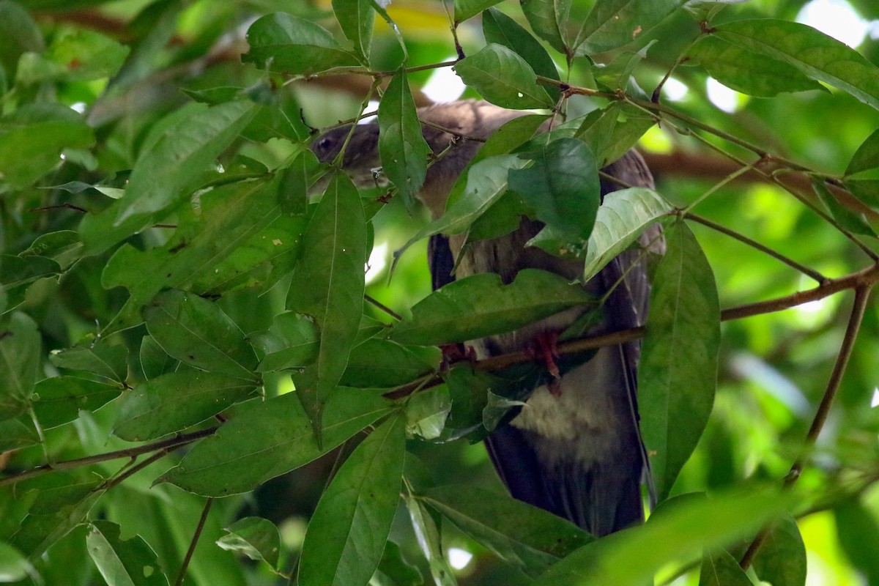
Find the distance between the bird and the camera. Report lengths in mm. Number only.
970

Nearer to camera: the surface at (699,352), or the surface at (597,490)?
surface at (699,352)

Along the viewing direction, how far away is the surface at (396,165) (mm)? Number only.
547

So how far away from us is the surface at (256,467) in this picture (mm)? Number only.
573

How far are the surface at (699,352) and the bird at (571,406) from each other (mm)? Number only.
394

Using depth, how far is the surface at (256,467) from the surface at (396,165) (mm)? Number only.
140

